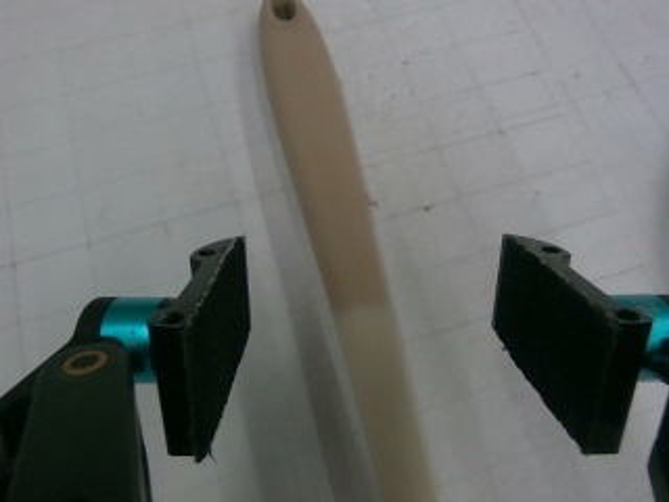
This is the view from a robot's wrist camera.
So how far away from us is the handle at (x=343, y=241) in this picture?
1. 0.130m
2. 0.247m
1

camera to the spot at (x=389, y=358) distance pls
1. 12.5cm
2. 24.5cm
1

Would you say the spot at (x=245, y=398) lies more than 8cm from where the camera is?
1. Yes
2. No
1

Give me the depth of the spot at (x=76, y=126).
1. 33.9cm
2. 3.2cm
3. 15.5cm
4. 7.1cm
3

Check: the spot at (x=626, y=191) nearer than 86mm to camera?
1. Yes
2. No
2

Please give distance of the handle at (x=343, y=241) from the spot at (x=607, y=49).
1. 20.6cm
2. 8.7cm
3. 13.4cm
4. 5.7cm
3

